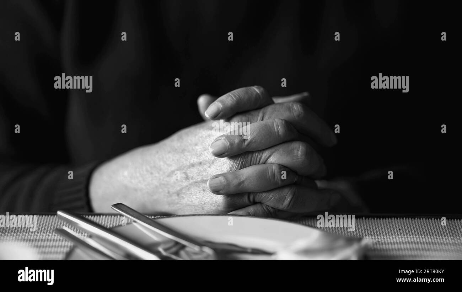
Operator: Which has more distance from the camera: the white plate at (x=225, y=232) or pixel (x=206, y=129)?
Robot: pixel (x=206, y=129)
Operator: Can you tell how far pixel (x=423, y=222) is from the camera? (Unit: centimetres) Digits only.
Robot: 60.9
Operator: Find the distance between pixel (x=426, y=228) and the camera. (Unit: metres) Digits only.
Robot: 0.597
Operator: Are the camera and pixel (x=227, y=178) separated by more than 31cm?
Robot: yes
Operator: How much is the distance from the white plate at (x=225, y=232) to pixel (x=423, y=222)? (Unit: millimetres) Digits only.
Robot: 199
